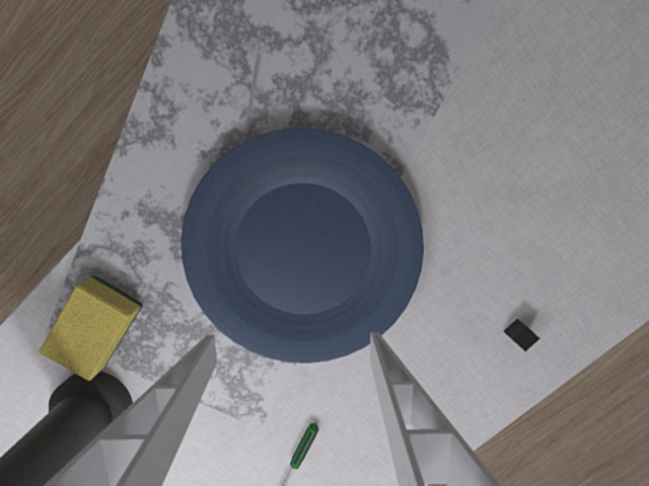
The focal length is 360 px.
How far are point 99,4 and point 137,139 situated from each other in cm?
105.7

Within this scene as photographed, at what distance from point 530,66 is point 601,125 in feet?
0.32

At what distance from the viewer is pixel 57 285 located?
0.40 metres

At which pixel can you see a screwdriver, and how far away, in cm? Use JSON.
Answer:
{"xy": [302, 449], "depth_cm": 43.6}

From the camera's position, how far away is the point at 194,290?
0.39m

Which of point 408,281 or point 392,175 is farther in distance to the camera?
point 408,281

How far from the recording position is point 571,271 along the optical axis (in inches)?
15.84

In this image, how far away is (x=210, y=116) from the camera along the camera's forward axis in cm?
36.4

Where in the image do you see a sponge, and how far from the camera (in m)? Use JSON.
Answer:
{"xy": [90, 327], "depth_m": 0.379}

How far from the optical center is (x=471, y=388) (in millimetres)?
434

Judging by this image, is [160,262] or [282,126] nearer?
[282,126]

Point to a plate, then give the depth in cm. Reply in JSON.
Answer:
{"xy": [302, 245], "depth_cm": 39.0}

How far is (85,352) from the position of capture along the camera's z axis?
1.265ft

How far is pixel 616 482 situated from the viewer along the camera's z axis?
57.90 inches

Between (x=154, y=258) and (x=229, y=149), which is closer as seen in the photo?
(x=229, y=149)

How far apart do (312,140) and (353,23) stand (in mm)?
117

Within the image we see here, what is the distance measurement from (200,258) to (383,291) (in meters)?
0.20

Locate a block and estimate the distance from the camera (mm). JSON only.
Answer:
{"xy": [521, 334], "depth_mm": 395}

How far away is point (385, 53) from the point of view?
352 millimetres

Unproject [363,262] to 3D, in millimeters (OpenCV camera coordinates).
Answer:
(43, 22, 394)

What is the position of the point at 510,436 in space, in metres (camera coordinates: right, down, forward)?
(0.738, 0.770, 1.421)
